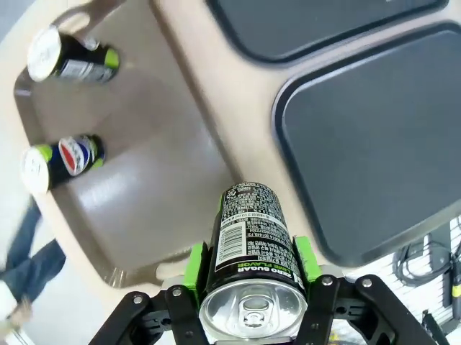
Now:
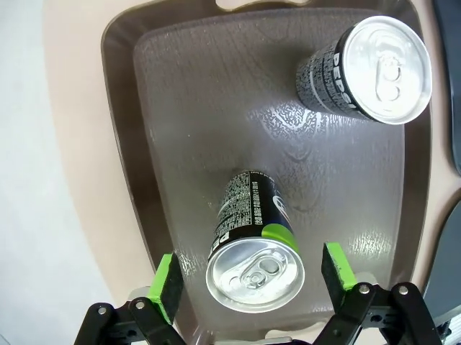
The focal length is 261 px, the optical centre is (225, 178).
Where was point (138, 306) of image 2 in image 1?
on the gripper
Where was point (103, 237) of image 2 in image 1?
[24, 200]
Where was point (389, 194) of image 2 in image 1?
[184, 100]
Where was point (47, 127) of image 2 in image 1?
out of view
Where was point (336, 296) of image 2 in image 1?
on the gripper
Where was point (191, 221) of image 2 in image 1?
hidden
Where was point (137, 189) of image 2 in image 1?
hidden
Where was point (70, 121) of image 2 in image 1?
out of view
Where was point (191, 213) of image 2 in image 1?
hidden
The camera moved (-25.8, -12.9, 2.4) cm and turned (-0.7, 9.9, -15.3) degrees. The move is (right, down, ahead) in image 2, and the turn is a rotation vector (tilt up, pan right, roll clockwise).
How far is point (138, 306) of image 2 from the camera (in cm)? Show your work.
Match in image 1: it moves with the camera, so can't triangulate
Estimated depth ≈ 9.5 cm
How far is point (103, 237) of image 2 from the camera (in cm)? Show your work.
Match in image 1: (24, 200)
Lens distortion: too large to triangulate
Estimated depth ≈ 26.1 cm
